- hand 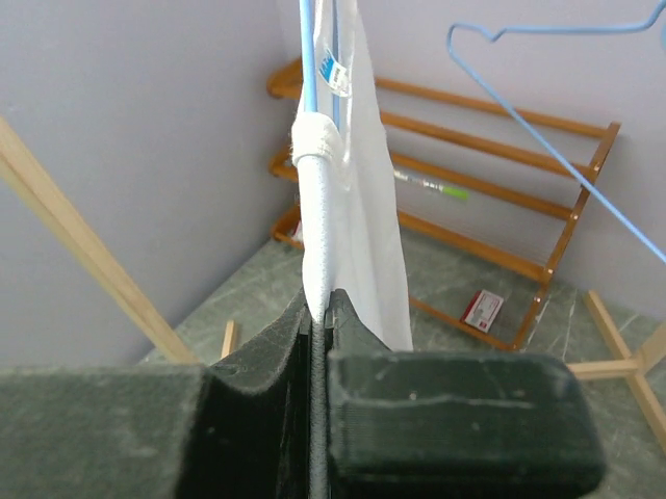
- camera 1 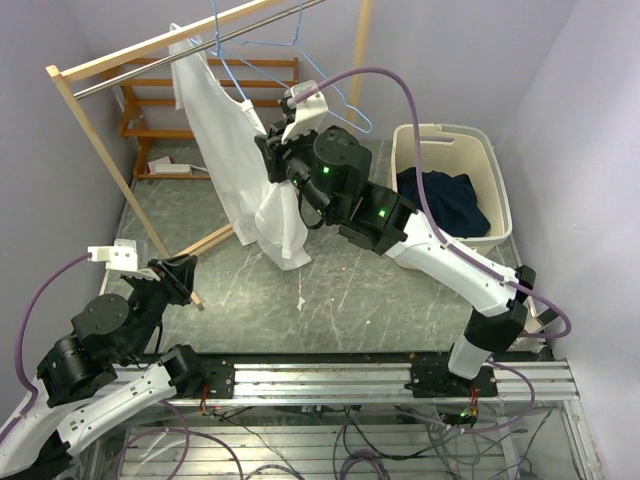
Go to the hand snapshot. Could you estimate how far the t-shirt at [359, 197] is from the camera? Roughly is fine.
That's 16 centimeters.
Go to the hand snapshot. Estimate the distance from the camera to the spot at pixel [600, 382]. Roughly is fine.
The spot at pixel [600, 382] sits about 57 centimeters away.
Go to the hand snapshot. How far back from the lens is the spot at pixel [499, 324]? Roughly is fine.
Depth: 65 centimeters.
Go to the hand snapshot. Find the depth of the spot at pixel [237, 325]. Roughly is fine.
I'd say 70 centimeters.
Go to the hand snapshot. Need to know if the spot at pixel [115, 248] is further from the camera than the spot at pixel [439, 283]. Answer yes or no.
no
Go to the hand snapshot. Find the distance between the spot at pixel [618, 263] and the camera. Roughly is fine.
Looks like 61 centimeters.
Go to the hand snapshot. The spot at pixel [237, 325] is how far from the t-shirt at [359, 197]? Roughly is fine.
I get 59 centimeters.
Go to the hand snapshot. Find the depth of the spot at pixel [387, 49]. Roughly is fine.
Close to 60 centimeters.
